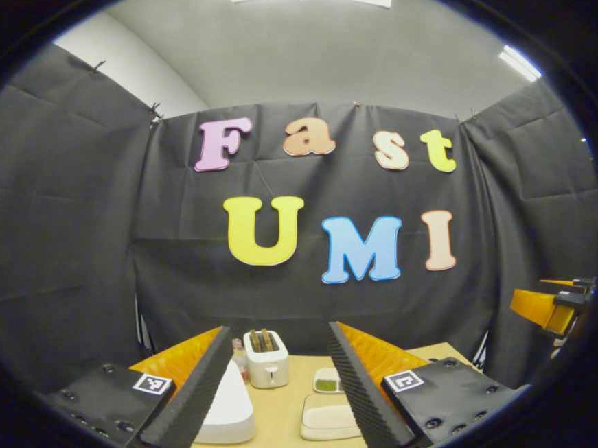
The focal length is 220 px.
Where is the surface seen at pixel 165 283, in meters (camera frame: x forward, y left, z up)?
(0.901, 0.652, -0.332)

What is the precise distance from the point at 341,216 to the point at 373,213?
0.500 ft

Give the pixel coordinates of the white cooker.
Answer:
(230, 410)

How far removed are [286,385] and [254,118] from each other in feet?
4.648

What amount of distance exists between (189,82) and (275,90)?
107.9 centimetres

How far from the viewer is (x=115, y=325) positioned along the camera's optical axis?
649 mm

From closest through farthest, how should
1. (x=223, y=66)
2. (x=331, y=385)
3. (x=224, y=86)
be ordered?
(x=331, y=385)
(x=223, y=66)
(x=224, y=86)

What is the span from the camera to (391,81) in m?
1.700

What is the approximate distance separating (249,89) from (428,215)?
2.401 meters

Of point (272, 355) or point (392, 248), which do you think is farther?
point (392, 248)

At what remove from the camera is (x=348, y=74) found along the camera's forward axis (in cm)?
174.4

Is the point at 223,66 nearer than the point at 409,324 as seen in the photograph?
No

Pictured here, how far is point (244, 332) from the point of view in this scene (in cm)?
89.4

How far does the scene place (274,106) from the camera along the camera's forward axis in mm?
1056

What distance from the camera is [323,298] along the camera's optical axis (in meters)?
0.924

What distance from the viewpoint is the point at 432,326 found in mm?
867

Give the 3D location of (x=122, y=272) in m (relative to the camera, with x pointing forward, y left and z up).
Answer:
(0.790, 0.855, -0.269)

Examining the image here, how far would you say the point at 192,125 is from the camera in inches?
40.69
